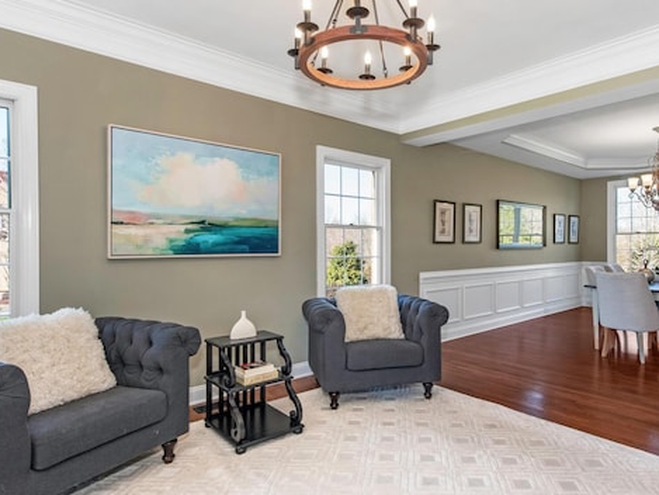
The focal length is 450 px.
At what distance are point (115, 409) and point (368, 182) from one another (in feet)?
10.8

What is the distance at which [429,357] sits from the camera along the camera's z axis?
136 inches

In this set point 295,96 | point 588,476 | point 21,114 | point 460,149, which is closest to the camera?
point 588,476

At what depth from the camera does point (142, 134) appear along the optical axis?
10.7 ft

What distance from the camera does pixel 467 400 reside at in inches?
135

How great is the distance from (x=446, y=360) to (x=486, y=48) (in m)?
3.02

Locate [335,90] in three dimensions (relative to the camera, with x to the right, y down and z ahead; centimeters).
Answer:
(6, -147, 420)

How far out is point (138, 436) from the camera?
2.38 meters

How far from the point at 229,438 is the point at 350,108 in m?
3.08

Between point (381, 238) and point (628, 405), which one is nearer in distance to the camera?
point (628, 405)

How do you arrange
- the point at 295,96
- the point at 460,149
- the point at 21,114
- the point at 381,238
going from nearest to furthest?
the point at 21,114 → the point at 295,96 → the point at 381,238 → the point at 460,149

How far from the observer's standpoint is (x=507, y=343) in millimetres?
5315

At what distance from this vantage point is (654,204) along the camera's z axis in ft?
17.7

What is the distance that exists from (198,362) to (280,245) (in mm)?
1152

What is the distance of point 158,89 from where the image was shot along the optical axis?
3.35 meters

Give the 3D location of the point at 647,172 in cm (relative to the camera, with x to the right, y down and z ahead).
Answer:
(544, -129, 725)

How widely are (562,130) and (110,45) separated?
5.12 meters

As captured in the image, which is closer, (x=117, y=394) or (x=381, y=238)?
(x=117, y=394)

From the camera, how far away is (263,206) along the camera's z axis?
3.85 metres

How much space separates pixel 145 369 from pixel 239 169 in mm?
1767

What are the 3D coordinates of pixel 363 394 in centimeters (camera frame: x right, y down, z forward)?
(28, 120, 364)

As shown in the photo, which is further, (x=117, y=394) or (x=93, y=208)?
(x=93, y=208)

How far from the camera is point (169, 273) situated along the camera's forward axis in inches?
134
